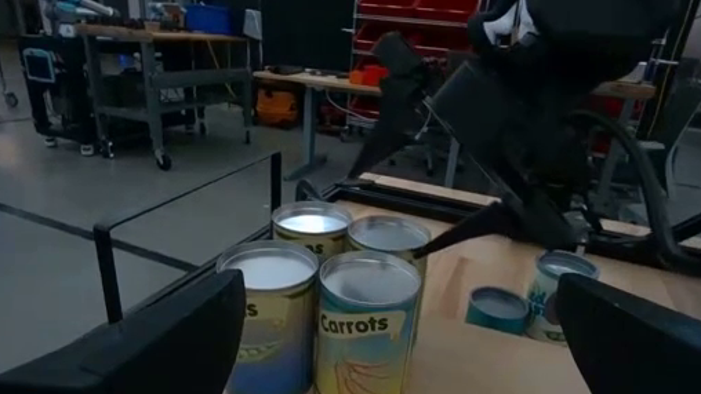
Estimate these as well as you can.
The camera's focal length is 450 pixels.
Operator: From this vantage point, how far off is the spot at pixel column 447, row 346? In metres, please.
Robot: 0.382 metres
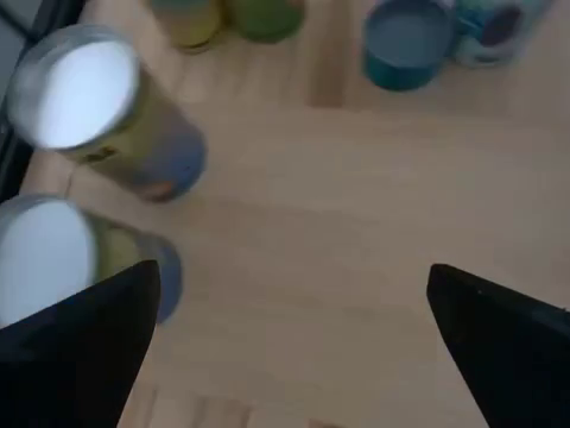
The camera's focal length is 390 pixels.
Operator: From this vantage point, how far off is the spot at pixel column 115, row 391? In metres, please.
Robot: 0.079 metres
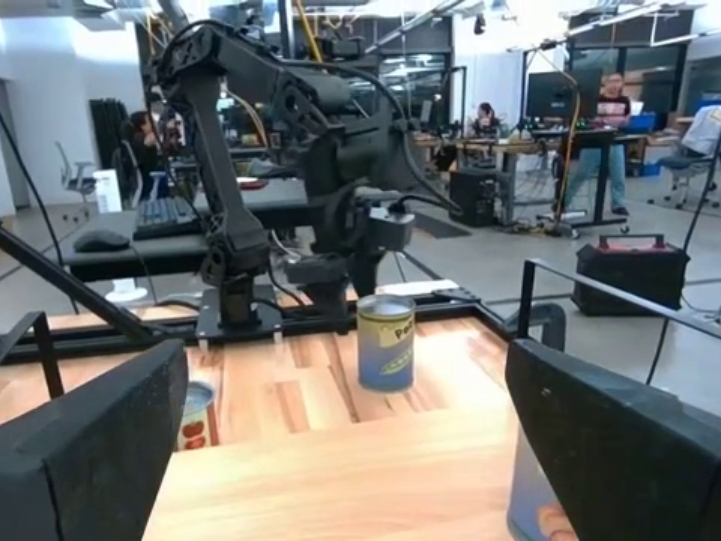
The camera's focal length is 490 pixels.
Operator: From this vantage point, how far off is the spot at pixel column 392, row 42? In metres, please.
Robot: 4.484 metres
